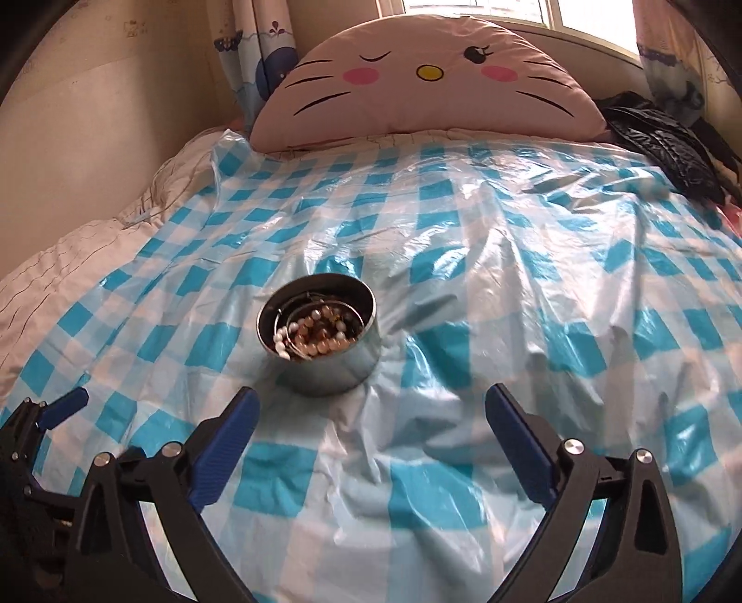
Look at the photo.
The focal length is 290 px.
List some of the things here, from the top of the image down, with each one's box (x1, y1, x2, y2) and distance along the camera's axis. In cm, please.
1. round metal bowl: [256, 273, 381, 397]; 20.3 cm
2. beaded bracelet: [273, 293, 363, 360]; 23.2 cm

